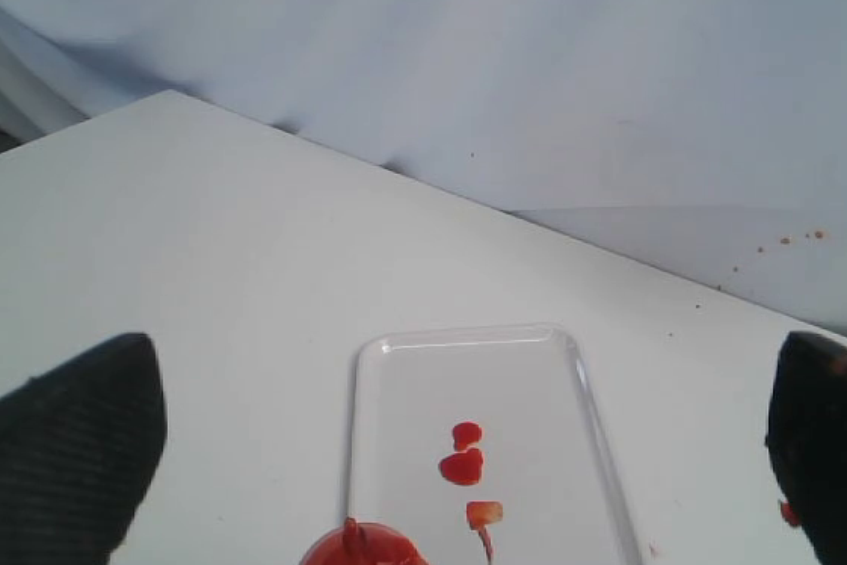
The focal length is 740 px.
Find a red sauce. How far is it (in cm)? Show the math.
Position in the image: (459, 469)
Edges: (440, 466), (480, 466)
Size in the image = 480 - 440 = 40 px
Actual size ~ 3.0 cm
Depth = focal length * actual size / size in the image = 740 * 3.0 / 40 = 55.5 cm
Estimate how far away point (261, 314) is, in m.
0.705
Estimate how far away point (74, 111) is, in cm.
135.2
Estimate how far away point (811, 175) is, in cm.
60.8
